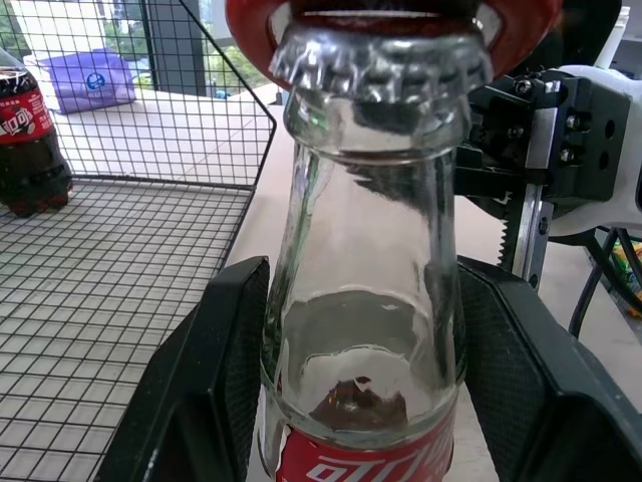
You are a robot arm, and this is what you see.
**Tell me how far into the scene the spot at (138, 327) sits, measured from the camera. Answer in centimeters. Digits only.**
23.5

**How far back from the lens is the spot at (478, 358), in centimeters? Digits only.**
8.0

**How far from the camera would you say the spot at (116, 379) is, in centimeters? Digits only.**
20.4

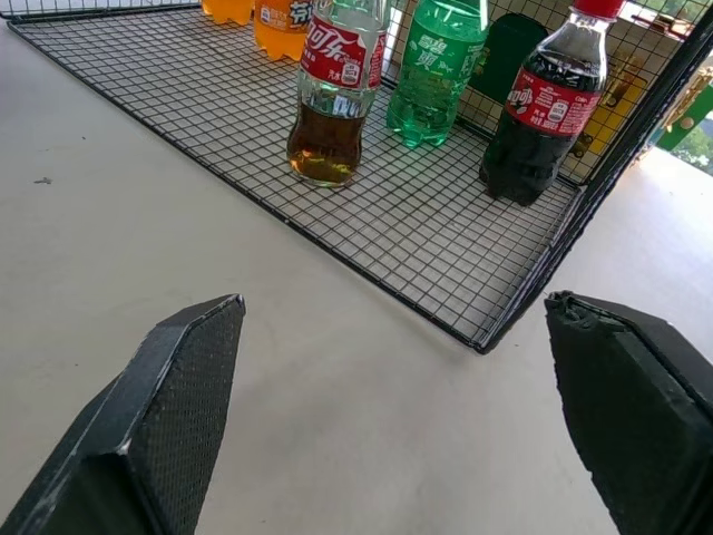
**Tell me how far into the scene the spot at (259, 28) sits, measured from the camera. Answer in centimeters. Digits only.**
41.6

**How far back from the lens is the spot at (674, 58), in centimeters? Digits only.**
18.6

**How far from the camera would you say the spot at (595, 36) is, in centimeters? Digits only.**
29.2

